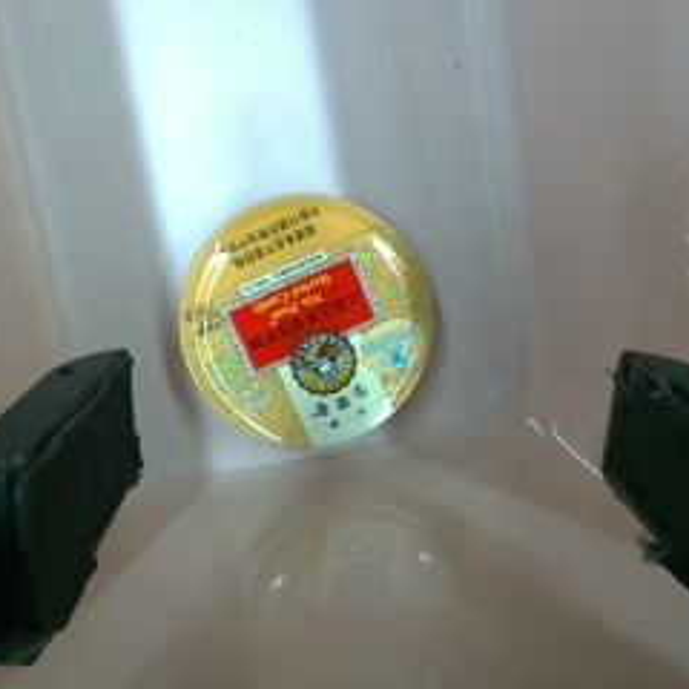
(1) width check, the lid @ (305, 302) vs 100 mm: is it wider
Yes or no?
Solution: no
